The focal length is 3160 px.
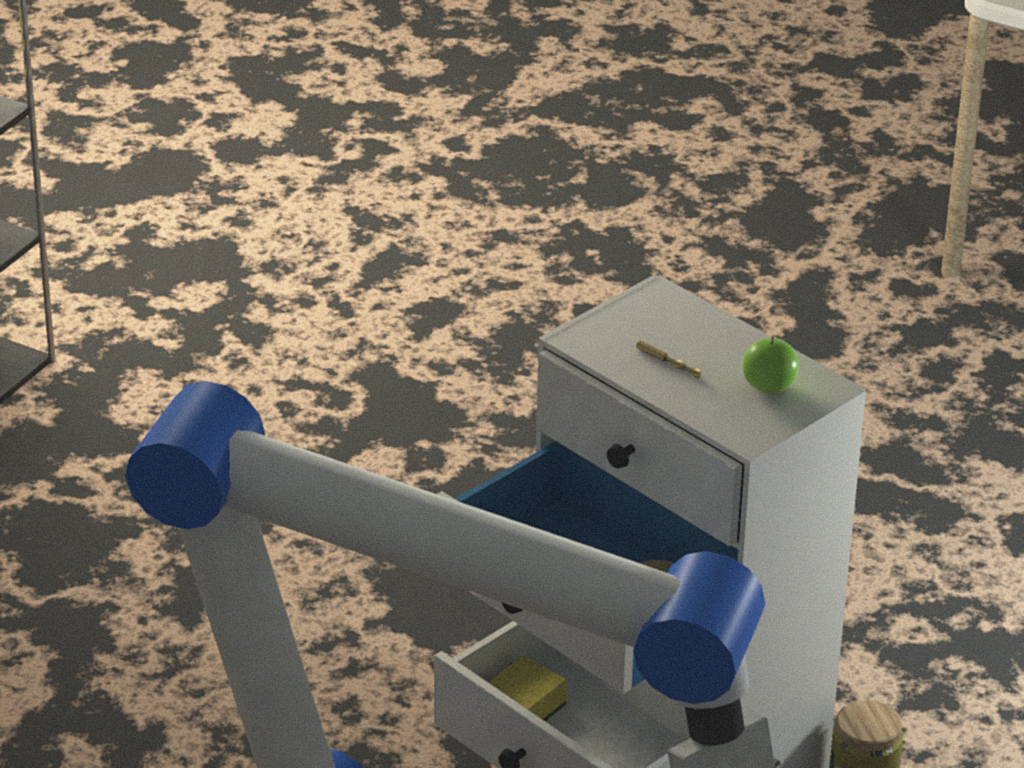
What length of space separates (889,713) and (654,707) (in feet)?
0.891

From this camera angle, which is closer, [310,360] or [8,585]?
[8,585]

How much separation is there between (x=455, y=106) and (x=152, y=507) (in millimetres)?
1976

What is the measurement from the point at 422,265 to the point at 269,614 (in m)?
1.471

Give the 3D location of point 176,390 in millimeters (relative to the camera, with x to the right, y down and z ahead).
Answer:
(-466, 9, 4384)

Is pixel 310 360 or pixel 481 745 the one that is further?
pixel 310 360

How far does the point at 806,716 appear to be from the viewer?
11.904 feet

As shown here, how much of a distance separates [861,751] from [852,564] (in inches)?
20.25

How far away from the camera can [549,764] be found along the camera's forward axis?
137.71 inches

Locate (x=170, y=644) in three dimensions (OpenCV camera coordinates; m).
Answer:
(-0.426, 0.325, 3.938)

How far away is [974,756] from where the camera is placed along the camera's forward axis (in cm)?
379.1

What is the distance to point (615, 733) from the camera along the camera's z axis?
11.905 ft

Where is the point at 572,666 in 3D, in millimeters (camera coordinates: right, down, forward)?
(71, 333, 3724)

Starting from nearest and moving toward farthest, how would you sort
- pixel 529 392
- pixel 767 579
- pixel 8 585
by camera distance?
1. pixel 767 579
2. pixel 8 585
3. pixel 529 392

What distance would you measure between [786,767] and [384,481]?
752mm

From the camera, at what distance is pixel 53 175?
4844 millimetres

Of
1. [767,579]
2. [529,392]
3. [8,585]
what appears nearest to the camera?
[767,579]

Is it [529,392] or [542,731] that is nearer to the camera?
[542,731]

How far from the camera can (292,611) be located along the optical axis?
13.106 feet

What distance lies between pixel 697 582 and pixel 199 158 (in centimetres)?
197.5

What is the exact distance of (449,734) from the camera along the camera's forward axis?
380.9 cm

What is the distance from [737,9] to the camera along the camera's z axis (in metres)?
5.313

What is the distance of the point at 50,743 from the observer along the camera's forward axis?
3785 millimetres
